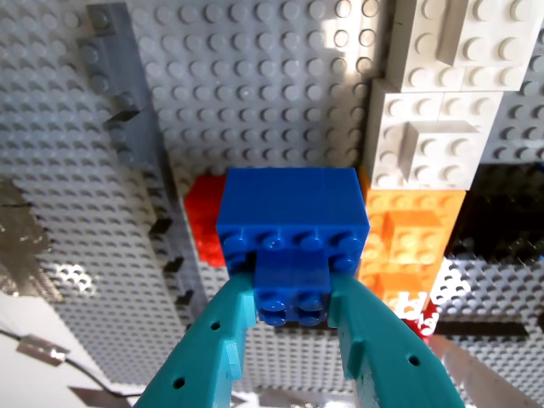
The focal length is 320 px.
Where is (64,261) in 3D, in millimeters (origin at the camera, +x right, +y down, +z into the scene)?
(-110, 21, 179)

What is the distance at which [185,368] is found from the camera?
0.074 m

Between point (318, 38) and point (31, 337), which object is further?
point (31, 337)

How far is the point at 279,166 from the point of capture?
12.3cm

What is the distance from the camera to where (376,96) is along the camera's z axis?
0.311 feet

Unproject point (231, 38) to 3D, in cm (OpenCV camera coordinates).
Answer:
(-0.9, -5.6, 9.7)

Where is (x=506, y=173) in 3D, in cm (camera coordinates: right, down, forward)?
(8.8, -1.8, 11.6)

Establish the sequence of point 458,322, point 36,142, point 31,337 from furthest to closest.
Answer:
point 31,337 → point 458,322 → point 36,142

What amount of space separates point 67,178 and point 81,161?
0.043ft

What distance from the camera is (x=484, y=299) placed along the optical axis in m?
0.165

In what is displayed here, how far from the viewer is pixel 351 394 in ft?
0.802

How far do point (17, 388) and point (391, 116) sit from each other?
420 millimetres

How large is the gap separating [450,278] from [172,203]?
0.134 metres

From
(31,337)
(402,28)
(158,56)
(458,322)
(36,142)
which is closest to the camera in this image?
(402,28)

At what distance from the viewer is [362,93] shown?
102 millimetres

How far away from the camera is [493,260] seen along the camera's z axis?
10.6 centimetres

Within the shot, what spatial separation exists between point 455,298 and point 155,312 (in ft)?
0.554

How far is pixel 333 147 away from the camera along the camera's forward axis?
0.115 metres

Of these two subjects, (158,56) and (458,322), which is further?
(458,322)

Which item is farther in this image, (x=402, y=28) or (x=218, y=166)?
(x=218, y=166)

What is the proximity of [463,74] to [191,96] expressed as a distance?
79 millimetres

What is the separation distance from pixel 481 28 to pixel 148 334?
22.6 centimetres

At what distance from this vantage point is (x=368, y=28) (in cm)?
9.2
